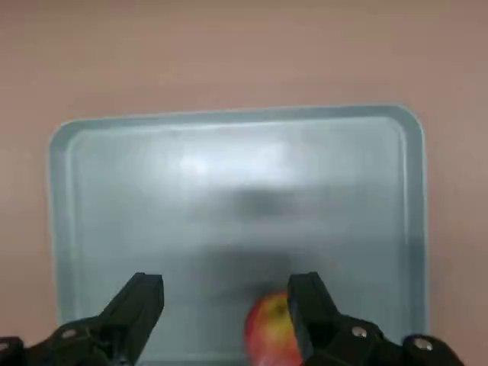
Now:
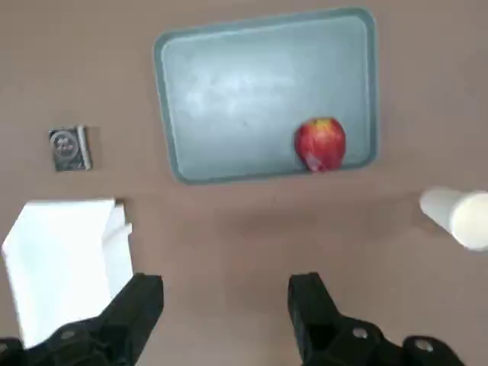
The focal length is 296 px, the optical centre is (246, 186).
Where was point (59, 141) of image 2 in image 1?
out of view
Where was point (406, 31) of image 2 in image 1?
[470, 147]
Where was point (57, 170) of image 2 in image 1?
out of view
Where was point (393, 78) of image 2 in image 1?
[448, 220]
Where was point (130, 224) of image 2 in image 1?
out of view
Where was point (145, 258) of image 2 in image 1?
out of view
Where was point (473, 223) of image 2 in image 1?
out of view
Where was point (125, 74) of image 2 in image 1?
[5, 176]
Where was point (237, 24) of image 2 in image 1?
[193, 115]
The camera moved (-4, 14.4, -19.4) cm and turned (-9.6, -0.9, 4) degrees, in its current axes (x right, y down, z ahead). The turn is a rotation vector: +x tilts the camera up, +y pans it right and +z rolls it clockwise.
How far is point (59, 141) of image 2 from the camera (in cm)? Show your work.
In image 1: out of view, so can't triangulate
Depth ≈ 49.3 cm
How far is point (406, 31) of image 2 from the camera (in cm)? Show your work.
In image 1: (470, 147)
Lens distortion: small
Without the rotation = (470, 147) rotated by (9.6, 0.9, -4) degrees = (482, 77)
Disparity in x = 482 - 406 = 76 px
Pixels from centre = 482 - 246 = 236 px
Depth = (focal length * move right - pixels from centre * move ahead) / disparity = (296 * (-4) - 236 * (-19.4)) / 76 = (-1184 - (-4578.4)) / 76 = 3394.4 / 76 = 44.7 cm
